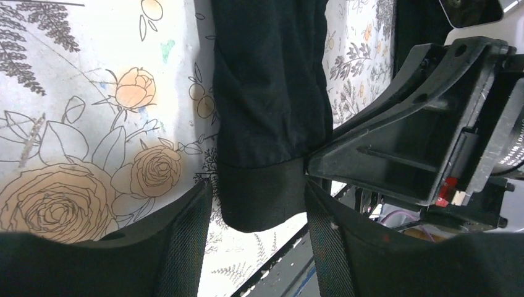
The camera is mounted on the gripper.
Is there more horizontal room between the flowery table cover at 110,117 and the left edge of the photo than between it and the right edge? no
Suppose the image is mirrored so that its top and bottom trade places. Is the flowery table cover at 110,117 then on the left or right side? left
